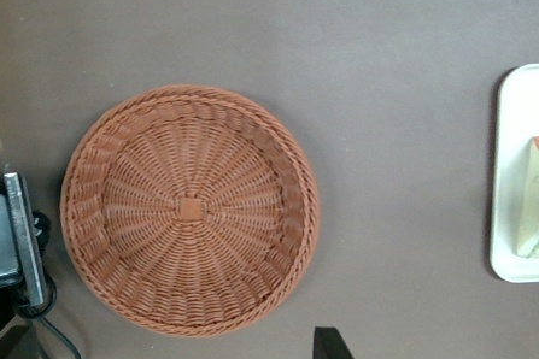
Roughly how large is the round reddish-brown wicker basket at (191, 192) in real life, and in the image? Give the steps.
Actual size ≈ 28.7 cm
Edge pixels: (62, 210), (317, 210)
Apparent size = 317 - 62 = 255 px
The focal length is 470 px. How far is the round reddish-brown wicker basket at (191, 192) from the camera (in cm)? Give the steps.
Distance from the camera = focal length × actual size / apparent size = 470 × 28.7 / 255 = 52.9 cm
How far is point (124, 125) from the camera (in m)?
0.53
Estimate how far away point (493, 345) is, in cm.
60.7
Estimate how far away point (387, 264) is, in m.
0.59
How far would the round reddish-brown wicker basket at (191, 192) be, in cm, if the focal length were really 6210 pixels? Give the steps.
Distance from the camera = focal length × actual size / apparent size = 6210 × 28.7 / 255 = 698.9 cm
